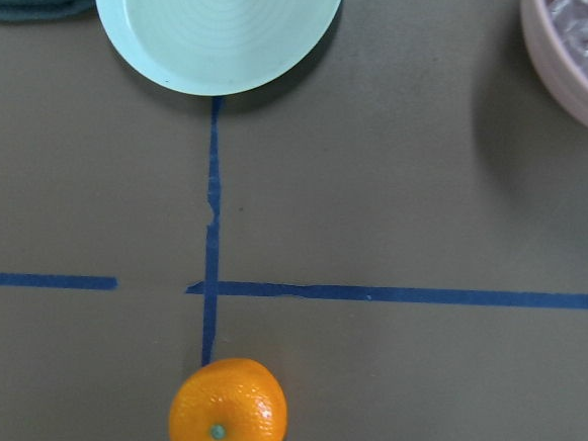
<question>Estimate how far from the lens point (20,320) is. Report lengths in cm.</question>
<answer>About 36.1 centimetres.</answer>
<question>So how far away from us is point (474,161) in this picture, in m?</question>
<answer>Roughly 0.321 metres.</answer>
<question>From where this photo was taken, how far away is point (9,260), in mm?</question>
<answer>I'd say 364 millimetres.</answer>
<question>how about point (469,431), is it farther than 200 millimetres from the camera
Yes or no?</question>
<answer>yes</answer>
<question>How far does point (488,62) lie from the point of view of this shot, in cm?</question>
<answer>32.3 centimetres.</answer>
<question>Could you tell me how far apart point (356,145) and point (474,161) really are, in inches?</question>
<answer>It comes to 3.2 inches.</answer>
